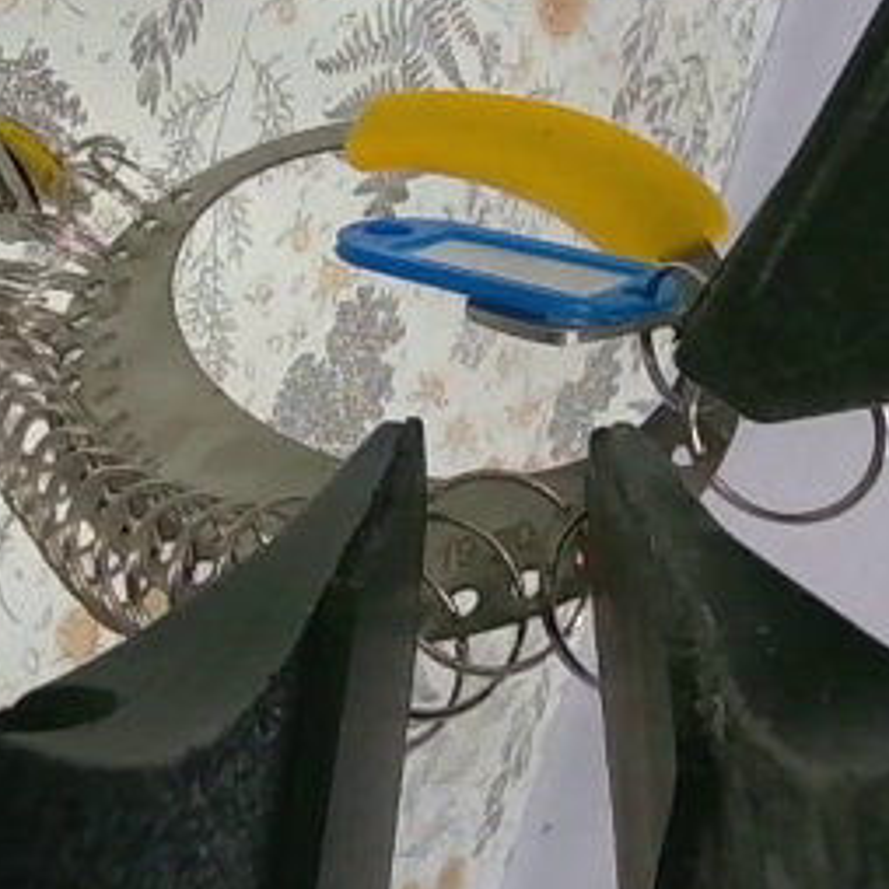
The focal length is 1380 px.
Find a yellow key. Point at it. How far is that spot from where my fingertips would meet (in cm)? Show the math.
Where the fingertips would meet: pixel (510, 443), depth ≈ 14.9 cm
Yellow key: pixel (586, 169), depth ≈ 19.5 cm
Ahead = object depth − fingertip depth = 19.5 − 14.9 = 4.6 cm
Right of the fingertips ≈ 1.1 cm
Down from the fingertips ≈ -3.3 cm
Total distance = √(ahead² + right² + down²) = √(4.6² + 1.1² + (-3.3)²) = 5.8 cm
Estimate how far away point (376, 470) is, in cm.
12.2
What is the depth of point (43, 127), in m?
0.42
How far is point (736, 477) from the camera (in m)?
0.82
